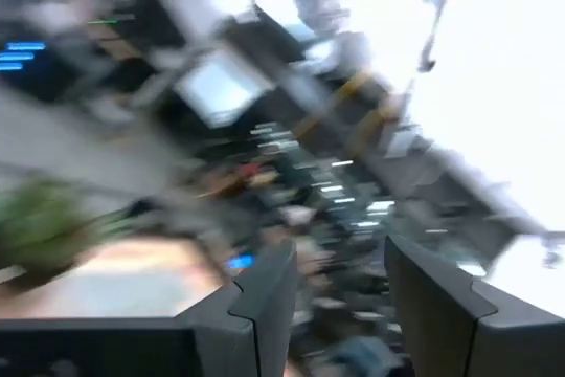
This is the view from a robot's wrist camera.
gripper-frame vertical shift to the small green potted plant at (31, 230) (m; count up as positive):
-0.077
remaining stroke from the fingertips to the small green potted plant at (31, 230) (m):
0.166
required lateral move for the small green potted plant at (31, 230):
left
